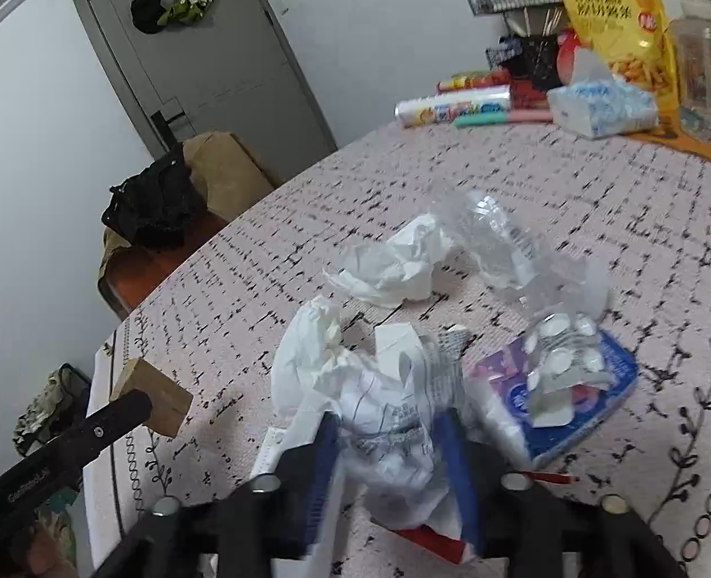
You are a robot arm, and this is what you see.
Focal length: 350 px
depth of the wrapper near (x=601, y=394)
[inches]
Approx. 4.5 inches
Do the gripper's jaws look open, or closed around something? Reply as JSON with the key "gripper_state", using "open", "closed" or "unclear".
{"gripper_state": "unclear"}
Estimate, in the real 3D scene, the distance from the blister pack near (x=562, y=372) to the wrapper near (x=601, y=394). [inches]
Approx. 1.4 inches
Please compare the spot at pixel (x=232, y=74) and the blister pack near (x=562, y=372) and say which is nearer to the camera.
The blister pack near (x=562, y=372)
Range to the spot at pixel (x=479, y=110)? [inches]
Approx. 18.3 inches
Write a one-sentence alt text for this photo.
A gripper's fingers reach toward crumpled paper and plastic on a cluttered table, with a grey door in the background.
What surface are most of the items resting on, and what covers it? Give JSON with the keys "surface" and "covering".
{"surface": "table", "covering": "pale cloth with dark writing-like print"}
